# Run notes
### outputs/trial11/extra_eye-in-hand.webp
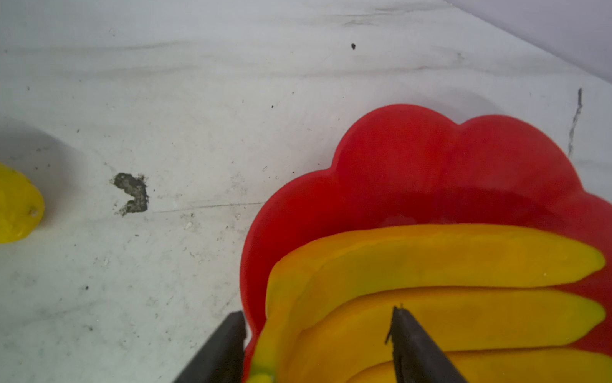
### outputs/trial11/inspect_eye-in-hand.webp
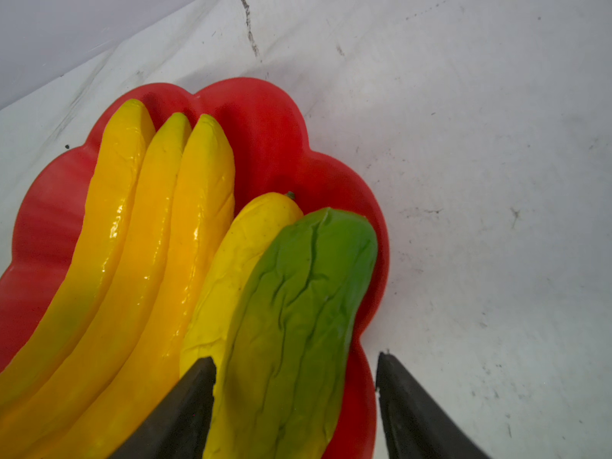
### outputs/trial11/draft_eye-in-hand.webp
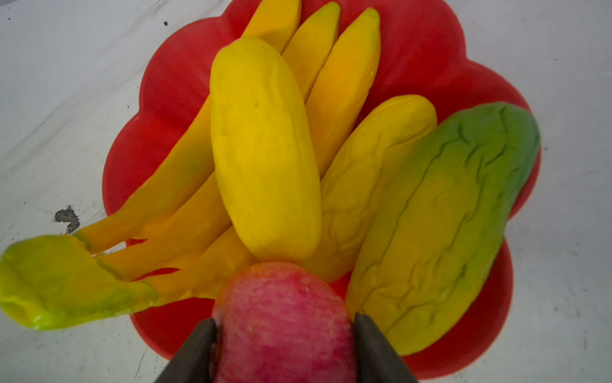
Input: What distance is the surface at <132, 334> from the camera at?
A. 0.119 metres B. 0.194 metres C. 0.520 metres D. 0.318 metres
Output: B
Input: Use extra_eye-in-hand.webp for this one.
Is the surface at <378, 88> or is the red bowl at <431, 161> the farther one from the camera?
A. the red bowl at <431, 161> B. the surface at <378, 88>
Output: B
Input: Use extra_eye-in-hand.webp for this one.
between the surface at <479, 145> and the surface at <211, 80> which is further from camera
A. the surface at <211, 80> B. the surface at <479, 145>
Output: A
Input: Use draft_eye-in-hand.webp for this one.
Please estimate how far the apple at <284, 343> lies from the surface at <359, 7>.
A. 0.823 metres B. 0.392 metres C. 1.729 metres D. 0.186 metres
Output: D
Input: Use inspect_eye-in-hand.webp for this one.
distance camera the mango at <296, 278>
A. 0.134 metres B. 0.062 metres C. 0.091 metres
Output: C
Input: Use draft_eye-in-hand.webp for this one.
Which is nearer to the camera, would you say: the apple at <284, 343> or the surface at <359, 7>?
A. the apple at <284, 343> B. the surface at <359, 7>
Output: A
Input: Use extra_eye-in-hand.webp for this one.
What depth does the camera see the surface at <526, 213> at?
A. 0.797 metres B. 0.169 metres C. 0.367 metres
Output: B
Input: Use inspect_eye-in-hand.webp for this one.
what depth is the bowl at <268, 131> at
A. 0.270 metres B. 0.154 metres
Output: B
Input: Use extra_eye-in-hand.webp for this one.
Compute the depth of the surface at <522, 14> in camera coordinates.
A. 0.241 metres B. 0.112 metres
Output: A
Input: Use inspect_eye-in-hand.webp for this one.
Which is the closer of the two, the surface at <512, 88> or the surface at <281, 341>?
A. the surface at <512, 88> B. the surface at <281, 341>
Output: B
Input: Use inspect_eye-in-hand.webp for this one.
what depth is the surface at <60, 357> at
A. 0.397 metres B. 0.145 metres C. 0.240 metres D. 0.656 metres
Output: B
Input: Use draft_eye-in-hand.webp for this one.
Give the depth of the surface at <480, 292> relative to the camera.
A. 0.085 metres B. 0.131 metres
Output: B
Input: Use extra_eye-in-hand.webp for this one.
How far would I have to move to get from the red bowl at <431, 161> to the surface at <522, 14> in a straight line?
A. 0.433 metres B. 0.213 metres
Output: B
